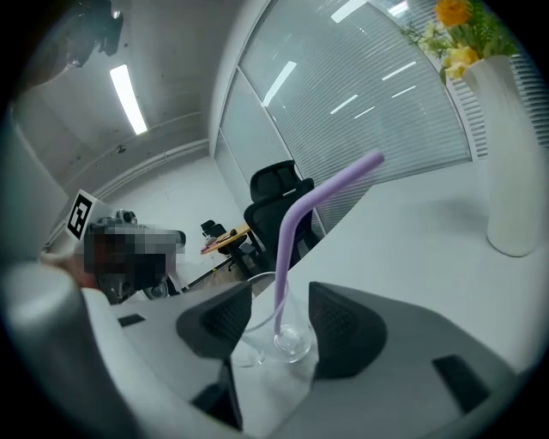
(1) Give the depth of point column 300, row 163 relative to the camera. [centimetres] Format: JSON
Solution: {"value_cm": 101.0}
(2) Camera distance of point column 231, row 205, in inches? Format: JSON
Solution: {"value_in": 116.7}
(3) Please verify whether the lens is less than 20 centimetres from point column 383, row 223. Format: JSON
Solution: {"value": false}
